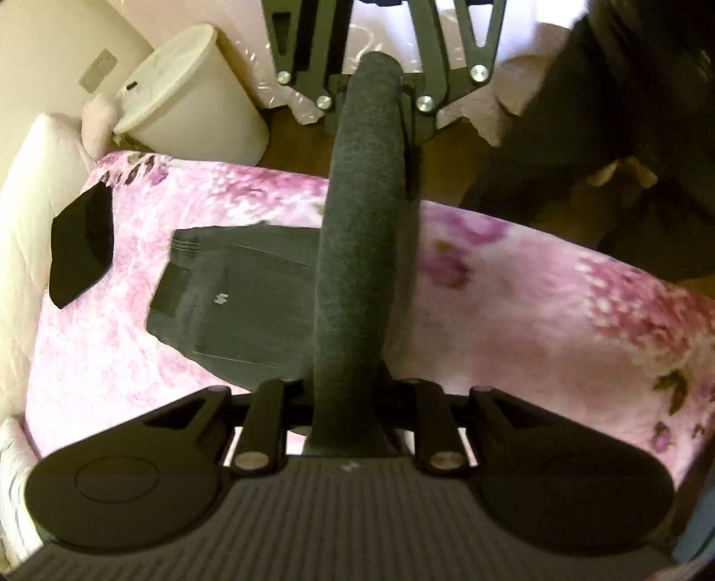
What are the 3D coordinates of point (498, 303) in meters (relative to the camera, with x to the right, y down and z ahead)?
(0.169, 0.020, 0.361)

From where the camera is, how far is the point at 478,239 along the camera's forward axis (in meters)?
0.387

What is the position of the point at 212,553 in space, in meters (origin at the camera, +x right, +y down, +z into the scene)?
(-0.022, 0.042, 0.035)

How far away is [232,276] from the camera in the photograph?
0.458m

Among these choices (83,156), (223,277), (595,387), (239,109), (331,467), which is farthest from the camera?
(239,109)

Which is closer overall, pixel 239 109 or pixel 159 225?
pixel 159 225

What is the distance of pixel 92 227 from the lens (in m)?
0.576

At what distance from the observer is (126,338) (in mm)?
521

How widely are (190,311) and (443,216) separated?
0.391 meters

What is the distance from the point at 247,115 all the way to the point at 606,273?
3.882 ft

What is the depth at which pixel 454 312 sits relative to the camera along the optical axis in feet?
1.226

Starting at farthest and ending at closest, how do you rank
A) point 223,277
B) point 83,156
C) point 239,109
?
point 239,109, point 83,156, point 223,277

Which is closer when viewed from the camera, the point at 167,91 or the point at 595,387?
the point at 595,387

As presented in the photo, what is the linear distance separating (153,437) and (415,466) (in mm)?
60

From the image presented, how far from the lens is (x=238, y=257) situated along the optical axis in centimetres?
46.2

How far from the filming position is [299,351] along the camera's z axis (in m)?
0.405

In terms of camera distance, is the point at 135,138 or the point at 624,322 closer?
the point at 624,322

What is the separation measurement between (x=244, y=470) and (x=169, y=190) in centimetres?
66.4

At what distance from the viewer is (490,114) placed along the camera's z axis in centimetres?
79.2

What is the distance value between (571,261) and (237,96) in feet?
3.706

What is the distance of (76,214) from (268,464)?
2.787 ft

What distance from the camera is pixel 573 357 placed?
12.60 inches

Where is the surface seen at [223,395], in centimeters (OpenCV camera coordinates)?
(-3.8, 3.2, 8.8)
